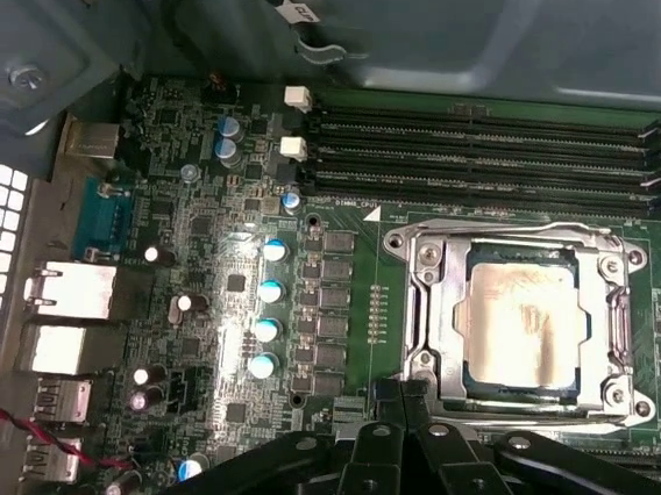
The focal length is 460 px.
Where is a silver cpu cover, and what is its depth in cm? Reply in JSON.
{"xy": [518, 328], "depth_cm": 16.5}
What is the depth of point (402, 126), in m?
0.185
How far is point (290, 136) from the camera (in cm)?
18.1
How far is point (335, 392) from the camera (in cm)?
16.1
